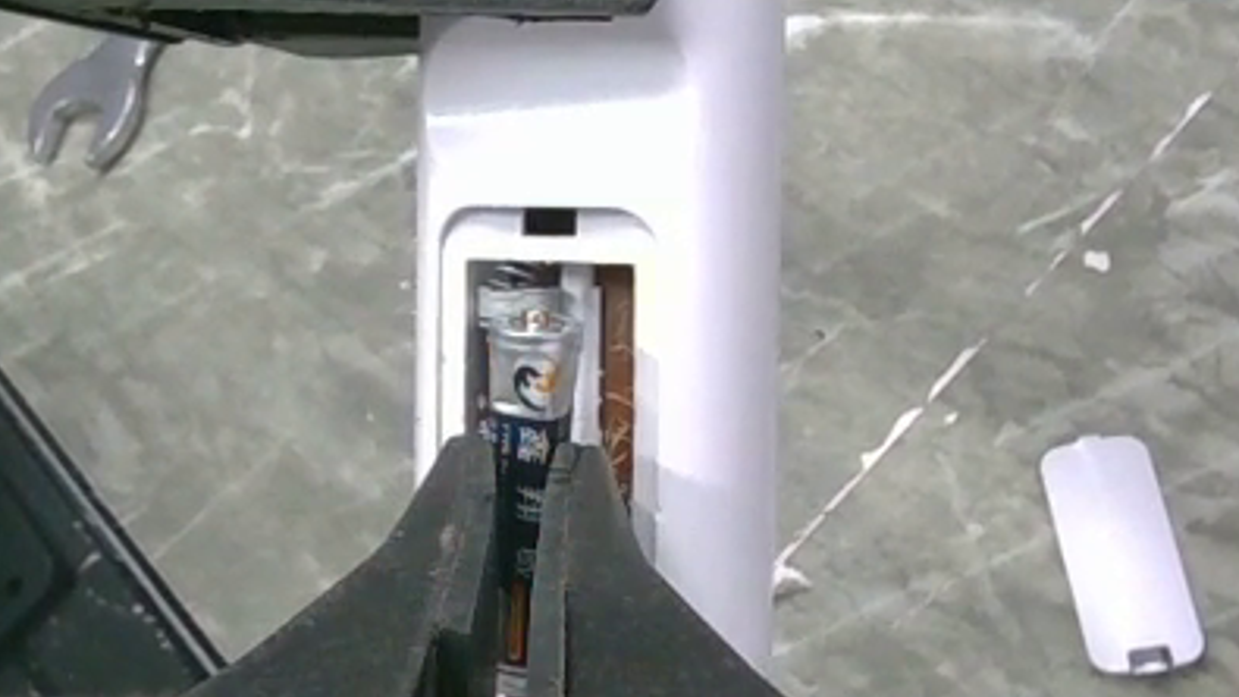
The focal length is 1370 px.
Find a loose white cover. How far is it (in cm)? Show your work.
Position in the image: (1124, 557)
Edges: (1092, 438), (1155, 678)
Size in the image = √((1155 − 1092)² + (678 − 438)²) = 248 px
Actual size ≈ 6.2 cm
Depth = focal length × actual size ÷ size in the image = 1370 × 6.2 ÷ 248 = 34.2 cm
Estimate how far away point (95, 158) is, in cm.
49.1
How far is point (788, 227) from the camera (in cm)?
41.8
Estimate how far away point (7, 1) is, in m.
0.173
